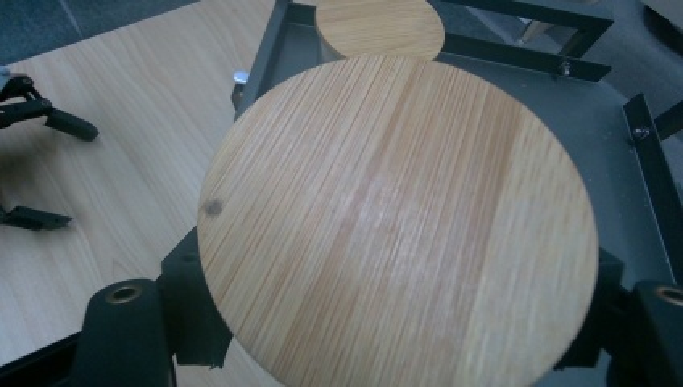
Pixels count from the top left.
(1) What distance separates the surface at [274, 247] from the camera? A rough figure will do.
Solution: roughly 0.07m
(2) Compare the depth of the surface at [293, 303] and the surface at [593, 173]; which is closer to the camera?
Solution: the surface at [293, 303]
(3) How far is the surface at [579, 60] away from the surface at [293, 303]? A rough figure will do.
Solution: roughly 0.32m
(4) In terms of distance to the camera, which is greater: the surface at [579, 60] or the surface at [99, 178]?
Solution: the surface at [99, 178]
